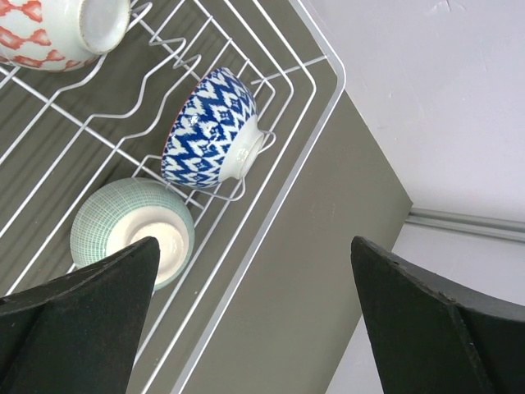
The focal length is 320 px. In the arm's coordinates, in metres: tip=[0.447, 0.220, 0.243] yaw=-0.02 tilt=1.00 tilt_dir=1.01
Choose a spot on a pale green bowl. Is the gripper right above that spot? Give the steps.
Pale green bowl: at (132, 229)
Where the gripper would land: (142, 213)
Gap right in the image: about -0.009 m
Gap up in the image: about -0.012 m
Image right, in the arm's axes = (cos(yaw), sin(yaw)) = (cos(-0.02), sin(-0.02)) = (1.000, -0.020)
Image up, in the arm's axes = (-sin(yaw), cos(yaw)) = (0.020, 1.000)
Move = gap right * image right + gap up * image up = -0.009 * (1.000, -0.020) + (-0.012) * (0.020, 1.000) = (-0.009, -0.012) m
Goal = tip + move = (0.447, 0.220) + (-0.009, -0.012) = (0.438, 0.208) m
Distance to move = sqrt((-0.009)^2 + (-0.012)^2) = 0.015 m
Lined up (within 0.02 m)? 0.015 < 0.02, so yes
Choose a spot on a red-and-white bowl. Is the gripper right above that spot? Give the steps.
Red-and-white bowl: at (57, 25)
Where the gripper would land: (142, 213)
Gap right in the image: about -0.061 m
Gap up in the image: about 0.120 m
Image right, in the arm's axes = (cos(yaw), sin(yaw)) = (cos(-0.02), sin(-0.02)) = (1.000, -0.020)
Image up, in the arm's axes = (-sin(yaw), cos(yaw)) = (0.020, 1.000)
Move = gap right * image right + gap up * image up = -0.061 * (1.000, -0.020) + 0.120 * (0.020, 1.000) = (-0.059, 0.121) m
Goal = tip + move = (0.447, 0.220) + (-0.059, 0.121) = (0.388, 0.341) m
Distance to move = sqrt((-0.059)^2 + 0.121^2) = 0.135 m
Lined up (within 0.02 m)? 0.135 >= 0.02, so no
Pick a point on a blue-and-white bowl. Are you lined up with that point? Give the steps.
Blue-and-white bowl: at (213, 130)
Where the gripper would land: (142, 213)
Gap right in the image: about 0.040 m
Gap up in the image: about 0.066 m
Image right, in the arm's axes = (cos(yaw), sin(yaw)) = (cos(-0.02), sin(-0.02)) = (1.000, -0.020)
Image up, in the arm's axes = (-sin(yaw), cos(yaw)) = (0.020, 1.000)
Move = gap right * image right + gap up * image up = 0.040 * (1.000, -0.020) + 0.066 * (0.020, 1.000) = (0.041, 0.065) m
Goal = tip + move = (0.447, 0.220) + (0.041, 0.065) = (0.488, 0.285) m
Distance to move = sqrt(0.041^2 + 0.065^2) = 0.077 m
Lined up (within 0.02 m)? 0.077 >= 0.02, so no
